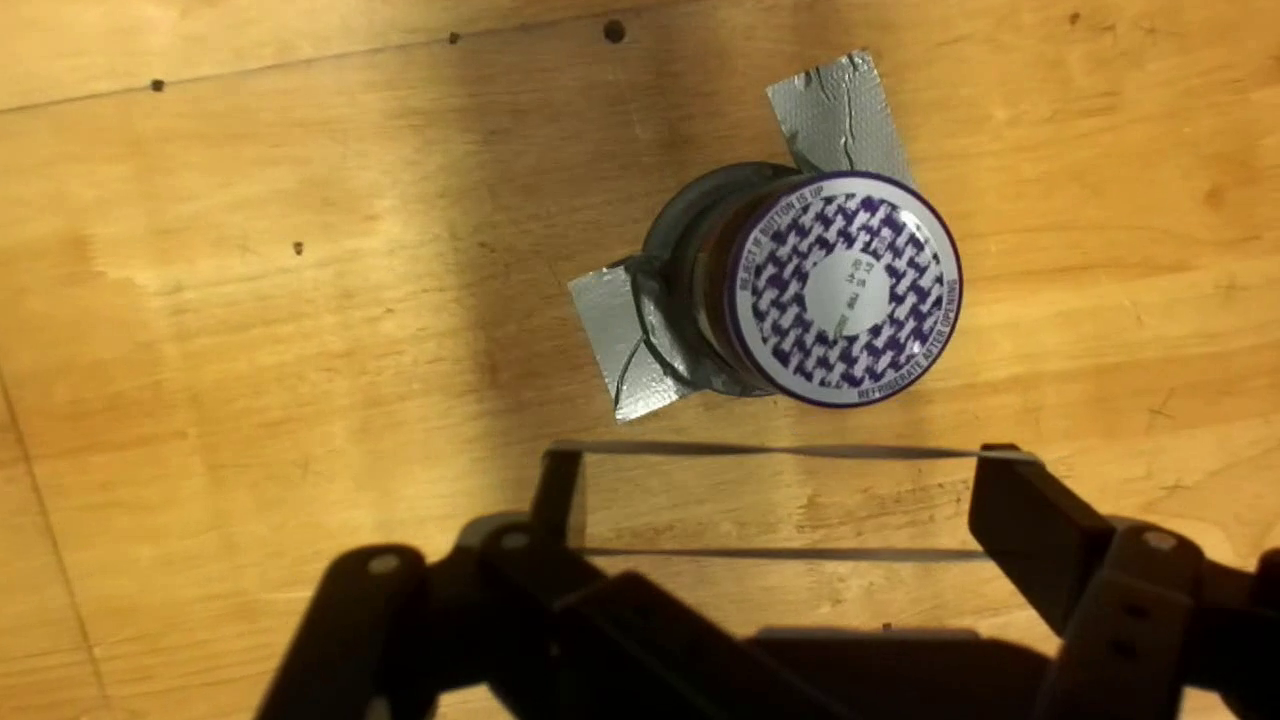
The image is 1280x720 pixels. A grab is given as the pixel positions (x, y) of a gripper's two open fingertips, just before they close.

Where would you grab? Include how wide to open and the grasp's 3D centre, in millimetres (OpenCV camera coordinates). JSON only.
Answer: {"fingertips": [[789, 423], [834, 148]], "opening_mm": 87, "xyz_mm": [53, -24, 233]}

